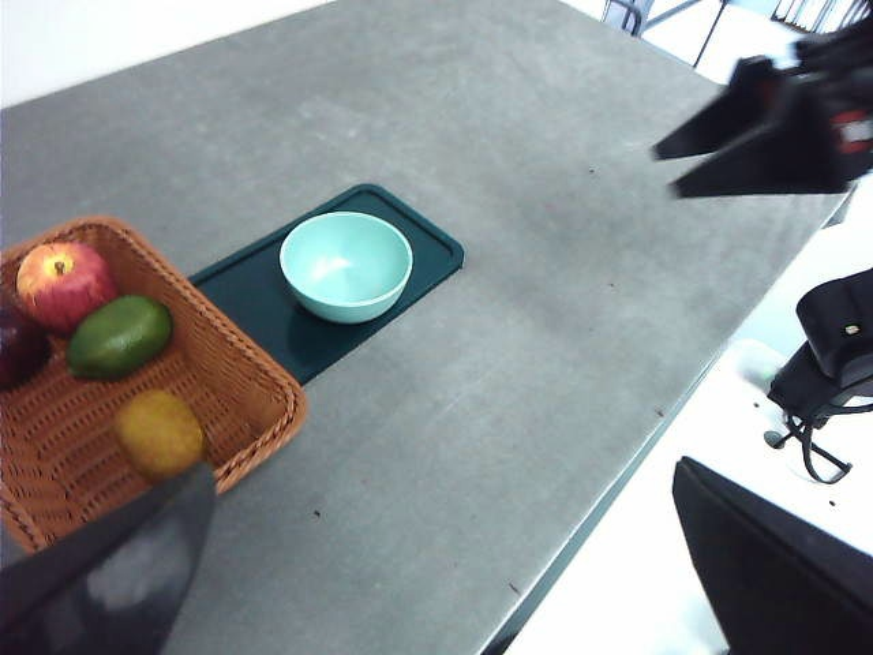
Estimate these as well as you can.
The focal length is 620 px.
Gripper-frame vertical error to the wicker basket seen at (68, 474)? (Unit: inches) Move 7.6 in down.
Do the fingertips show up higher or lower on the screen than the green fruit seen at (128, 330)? In the camera image, the fingertips appear lower than the green fruit seen at (128, 330).
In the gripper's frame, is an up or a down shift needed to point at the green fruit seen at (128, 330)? It's down.
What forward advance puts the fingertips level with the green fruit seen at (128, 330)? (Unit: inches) Looks like 13.9 in.
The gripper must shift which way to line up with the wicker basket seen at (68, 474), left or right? My answer: left.
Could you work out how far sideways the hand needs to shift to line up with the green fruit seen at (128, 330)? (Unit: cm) About 25.1 cm left, I think.
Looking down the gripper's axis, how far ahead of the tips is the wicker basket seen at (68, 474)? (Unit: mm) I'd say 290 mm.
